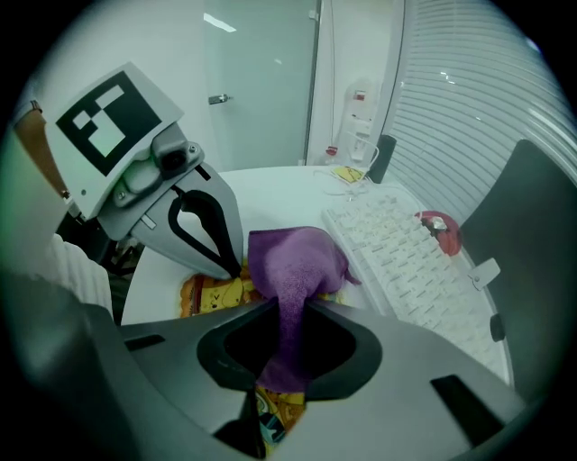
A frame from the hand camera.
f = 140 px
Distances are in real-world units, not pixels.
How distant is the spot at pixel column 201, row 140 from the spot at pixel column 339, row 119? Answer in a sentence.
Going straight from the spot at pixel column 339, row 119 to the spot at pixel column 201, row 140 covers 147.3 cm.
What is the depth value of the spot at pixel column 226, row 127? Answer in a sentence.
From the lens, the spot at pixel column 226, row 127 is about 99.8 cm away.
Checking: how far is the spot at pixel column 410, row 277 from my camera right now? Answer in a sentence.
The spot at pixel column 410, row 277 is at a depth of 11.7 cm.
